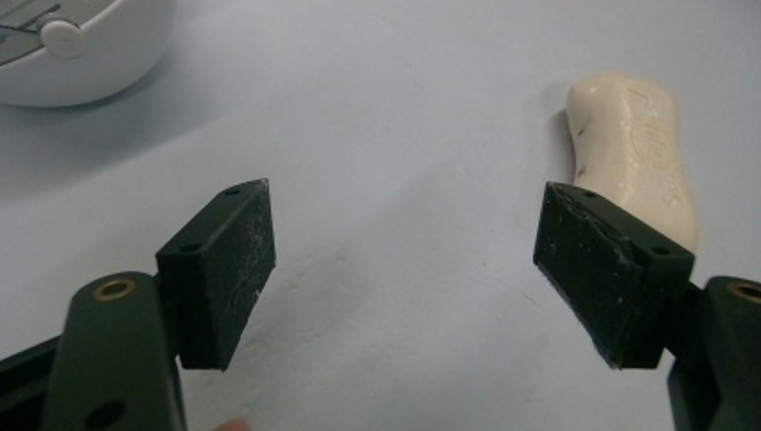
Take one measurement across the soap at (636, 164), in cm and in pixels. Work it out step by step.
Physical span: about 4.3 cm
Endpoints: (575, 175), (683, 156)
Apparent span = sqrt((683 - 575)^2 + (175 - 156)^2) = 110 px
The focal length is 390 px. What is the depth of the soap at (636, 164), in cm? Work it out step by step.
Distance = focal length * physical span / apparent span = 390 * 4.3 / 110 = 15.2 cm
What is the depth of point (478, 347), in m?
0.139
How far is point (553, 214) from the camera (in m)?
0.099
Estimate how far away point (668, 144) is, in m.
0.157
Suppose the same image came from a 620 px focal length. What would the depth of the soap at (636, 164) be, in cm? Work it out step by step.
Distance = focal length * physical span / apparent span = 620 * 4.3 / 110 = 24.2 cm
